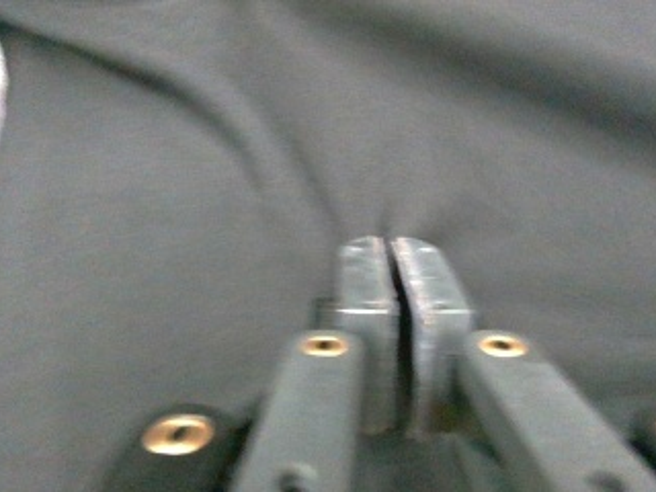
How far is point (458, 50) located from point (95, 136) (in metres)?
0.142

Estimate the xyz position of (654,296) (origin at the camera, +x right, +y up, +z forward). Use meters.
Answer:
(0.090, -0.014, 0.118)

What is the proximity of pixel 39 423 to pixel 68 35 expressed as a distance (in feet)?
0.510

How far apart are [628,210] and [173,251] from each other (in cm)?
14.3

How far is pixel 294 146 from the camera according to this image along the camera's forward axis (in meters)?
0.160

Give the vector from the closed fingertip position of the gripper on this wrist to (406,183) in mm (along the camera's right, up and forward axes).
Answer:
(12, 27, 34)

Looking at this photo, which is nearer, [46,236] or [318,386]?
[318,386]

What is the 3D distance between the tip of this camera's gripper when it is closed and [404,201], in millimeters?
37

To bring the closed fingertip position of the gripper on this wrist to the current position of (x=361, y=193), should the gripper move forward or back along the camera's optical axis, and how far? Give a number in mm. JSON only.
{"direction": "forward", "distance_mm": 33}

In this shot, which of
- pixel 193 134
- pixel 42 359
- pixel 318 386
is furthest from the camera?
pixel 193 134

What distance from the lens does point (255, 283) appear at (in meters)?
0.133

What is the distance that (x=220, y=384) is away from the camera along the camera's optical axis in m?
0.117

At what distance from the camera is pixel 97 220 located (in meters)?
0.151

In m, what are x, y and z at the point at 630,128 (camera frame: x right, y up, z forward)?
(0.103, 0.040, 0.145)

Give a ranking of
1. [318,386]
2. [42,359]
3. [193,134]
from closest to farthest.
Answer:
[318,386], [42,359], [193,134]

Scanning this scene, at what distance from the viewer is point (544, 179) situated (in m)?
0.145

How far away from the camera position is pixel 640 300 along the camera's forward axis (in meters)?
0.117

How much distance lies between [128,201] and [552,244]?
139 millimetres

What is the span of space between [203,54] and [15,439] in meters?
0.144

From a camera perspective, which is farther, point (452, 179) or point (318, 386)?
point (452, 179)

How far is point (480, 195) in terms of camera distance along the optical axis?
14.3cm

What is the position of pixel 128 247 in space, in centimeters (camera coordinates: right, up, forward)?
(-6.2, 0.0, 14.2)

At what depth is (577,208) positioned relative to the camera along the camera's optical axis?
0.138 metres

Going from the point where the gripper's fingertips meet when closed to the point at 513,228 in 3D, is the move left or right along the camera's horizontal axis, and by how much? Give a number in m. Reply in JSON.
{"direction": "right", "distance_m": 0.044}

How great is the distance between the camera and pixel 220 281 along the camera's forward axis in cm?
13.3
